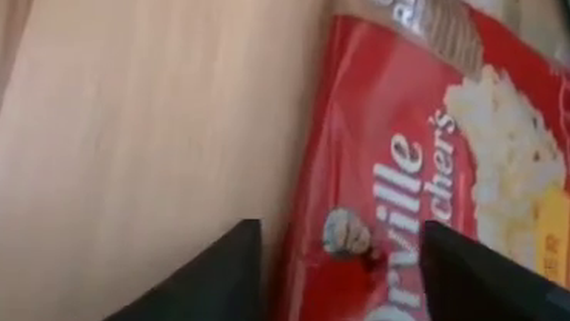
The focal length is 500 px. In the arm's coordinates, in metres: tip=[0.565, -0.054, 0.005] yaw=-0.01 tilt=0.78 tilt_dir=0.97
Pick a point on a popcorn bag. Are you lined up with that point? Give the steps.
Popcorn bag: pixel (450, 138)
Going straight down, the gripper lands at: (347, 239)
Offset right in the picture: about 0.020 m
Offset up in the picture: about 0.023 m
Picture right, in the arm's axes = (cos(yaw), sin(yaw)) = (cos(-0.01), sin(-0.01)) = (1.000, -0.010)
Picture up, in the arm's axes = (-sin(yaw), cos(yaw)) = (0.010, 1.000)
Move = offset right * picture right + offset up * picture up = 0.020 * (1.000, -0.010) + 0.023 * (0.010, 1.000) = (0.020, 0.023) m
New position = tip + move = (0.565, -0.054) + (0.020, 0.023) = (0.585, -0.031) m
Distance to move = sqrt(0.020^2 + 0.023^2) = 0.030 m
Lined up (within 0.02 m)? 0.030 >= 0.02, so no
